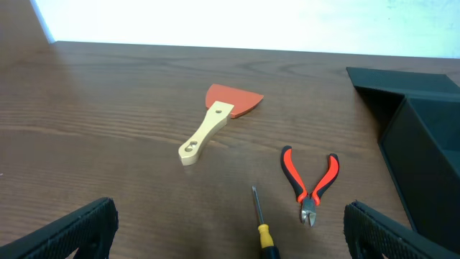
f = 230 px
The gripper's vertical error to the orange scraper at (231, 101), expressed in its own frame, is 2.2 inches down.
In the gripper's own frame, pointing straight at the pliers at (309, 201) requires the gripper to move down.
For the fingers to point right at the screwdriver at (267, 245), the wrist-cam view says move down.
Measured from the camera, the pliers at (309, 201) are 9.9 inches away.
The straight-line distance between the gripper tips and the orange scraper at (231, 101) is 11.9 inches.
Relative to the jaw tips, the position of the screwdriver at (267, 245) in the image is lower.
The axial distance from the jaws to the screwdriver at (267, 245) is 2.9 inches.
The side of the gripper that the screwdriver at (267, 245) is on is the right.
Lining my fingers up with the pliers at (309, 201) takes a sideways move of 3.3 inches to the right.
